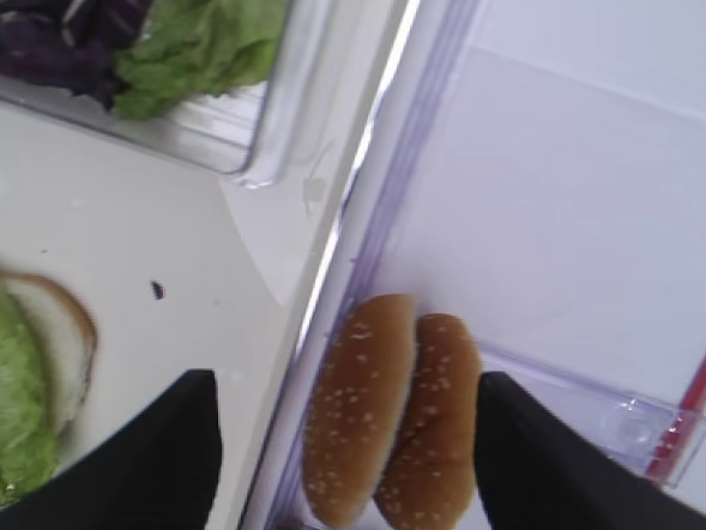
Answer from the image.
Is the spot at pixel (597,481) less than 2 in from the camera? No.
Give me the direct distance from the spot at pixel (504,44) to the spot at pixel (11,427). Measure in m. 0.28 m.
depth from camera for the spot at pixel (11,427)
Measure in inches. 11 in.
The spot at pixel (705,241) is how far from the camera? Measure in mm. 260 mm.
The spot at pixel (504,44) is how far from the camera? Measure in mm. 247 mm.
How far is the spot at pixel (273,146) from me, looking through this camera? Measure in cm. 22 cm.
